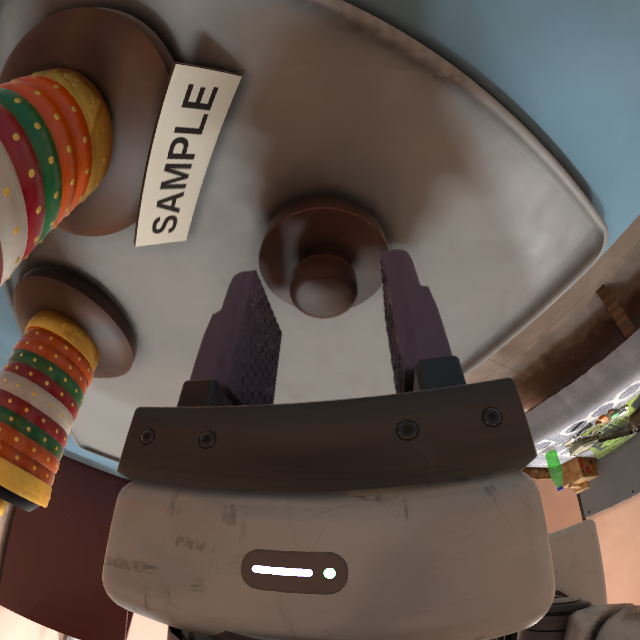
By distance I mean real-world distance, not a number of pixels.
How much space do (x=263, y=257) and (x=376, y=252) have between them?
50 mm

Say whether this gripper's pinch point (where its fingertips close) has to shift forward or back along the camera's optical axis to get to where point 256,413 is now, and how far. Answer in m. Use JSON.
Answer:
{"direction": "back", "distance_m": 0.062}

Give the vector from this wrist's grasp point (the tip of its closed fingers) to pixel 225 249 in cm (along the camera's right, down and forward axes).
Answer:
(-4.8, -2.5, 2.0)

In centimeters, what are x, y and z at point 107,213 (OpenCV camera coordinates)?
(-9.2, -4.6, 11.4)

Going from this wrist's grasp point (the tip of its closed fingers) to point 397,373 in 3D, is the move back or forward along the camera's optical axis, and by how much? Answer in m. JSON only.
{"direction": "back", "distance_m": 0.033}

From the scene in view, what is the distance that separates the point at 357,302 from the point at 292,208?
0.057m

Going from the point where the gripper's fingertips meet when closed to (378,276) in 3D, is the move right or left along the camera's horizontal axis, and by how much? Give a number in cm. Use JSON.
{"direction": "right", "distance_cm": 2.5}

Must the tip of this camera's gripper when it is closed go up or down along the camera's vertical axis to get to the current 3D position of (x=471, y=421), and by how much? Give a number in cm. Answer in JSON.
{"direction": "down", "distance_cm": 3.0}

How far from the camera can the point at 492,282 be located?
0.530ft

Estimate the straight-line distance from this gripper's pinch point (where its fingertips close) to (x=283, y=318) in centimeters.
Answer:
6.0

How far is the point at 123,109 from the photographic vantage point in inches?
3.28

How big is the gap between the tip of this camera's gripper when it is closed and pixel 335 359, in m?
0.090

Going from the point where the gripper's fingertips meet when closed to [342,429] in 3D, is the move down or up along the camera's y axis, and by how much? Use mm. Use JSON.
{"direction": "down", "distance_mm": 32}

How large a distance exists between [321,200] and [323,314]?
48 millimetres

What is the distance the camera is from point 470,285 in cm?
16.4

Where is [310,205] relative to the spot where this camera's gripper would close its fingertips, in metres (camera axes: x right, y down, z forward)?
(-0.006, -0.036, -0.006)

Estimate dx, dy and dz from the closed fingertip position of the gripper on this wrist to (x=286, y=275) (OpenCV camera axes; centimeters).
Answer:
(-1.8, -1.1, 1.6)

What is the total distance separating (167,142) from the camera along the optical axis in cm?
9.6

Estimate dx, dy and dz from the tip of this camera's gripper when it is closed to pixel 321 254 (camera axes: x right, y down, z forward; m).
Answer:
(-0.002, -0.016, -0.005)

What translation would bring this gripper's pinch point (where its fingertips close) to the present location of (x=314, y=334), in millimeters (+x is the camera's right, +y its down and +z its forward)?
(-6, 18, 64)
